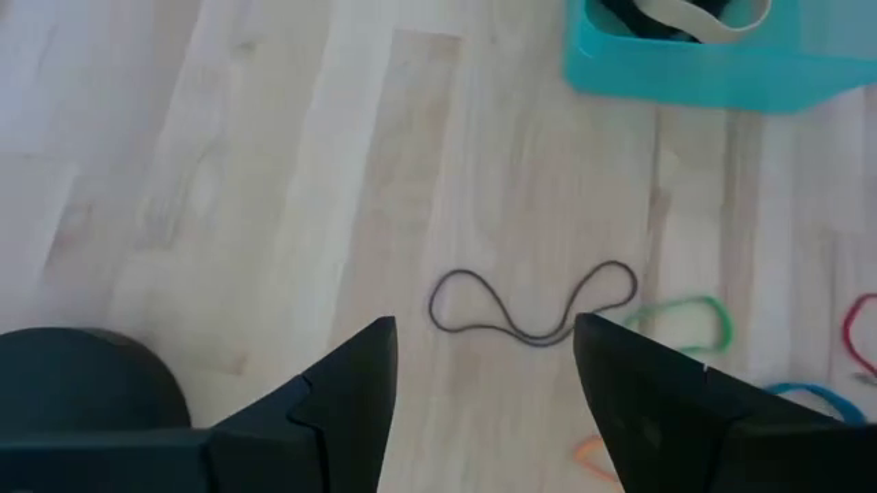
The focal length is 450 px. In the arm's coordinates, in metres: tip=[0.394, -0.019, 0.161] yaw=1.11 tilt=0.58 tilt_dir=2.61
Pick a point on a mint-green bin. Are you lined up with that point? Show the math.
Mint-green bin: at (805, 59)
Where the gripper would land: (448, 343)
Offset right in the picture ≈ 0.190 m
Offset up in the picture ≈ 0.147 m
Picture right, in the arm's axes = (cos(yaw), sin(yaw)) = (cos(1.11), sin(1.11)) = (0.445, 0.896)
Picture up, in the arm's axes = (-sin(yaw), cos(yaw)) = (-0.896, 0.445)
Move = offset right × picture right + offset up × picture up = 0.190 × (0.445, 0.896) + 0.147 × (-0.896, 0.445) = (-0.047, 0.236) m
Target = tip + move = (0.394, -0.019) + (-0.047, 0.236) = (0.347, 0.217) m
Length of the move = √((-0.047)² + 0.236²) = 0.241 m
Lined up (within 0.02 m)? 0.241 ≥ 0.02, so no
